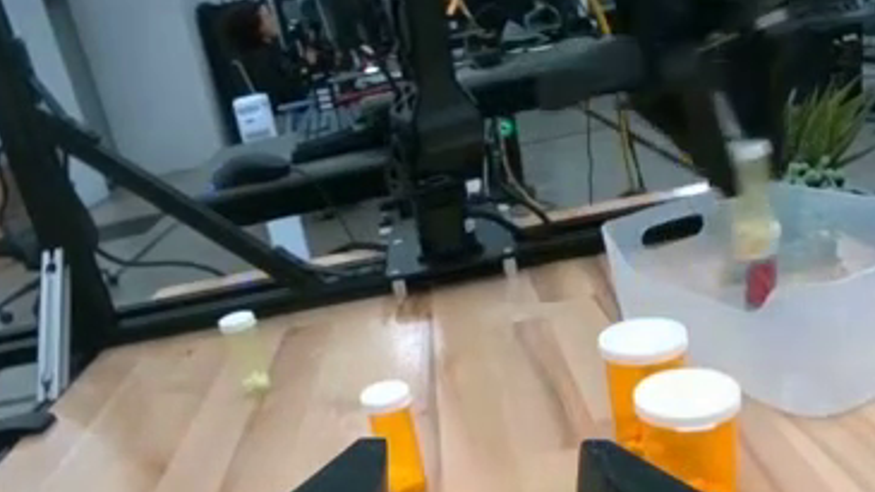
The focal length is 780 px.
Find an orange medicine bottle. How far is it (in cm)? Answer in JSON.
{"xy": [689, 399], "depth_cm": 33.8}
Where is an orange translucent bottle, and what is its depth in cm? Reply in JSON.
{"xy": [384, 399], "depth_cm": 40.9}
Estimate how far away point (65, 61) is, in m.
4.404
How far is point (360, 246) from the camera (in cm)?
86.7
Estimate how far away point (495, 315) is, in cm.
65.2
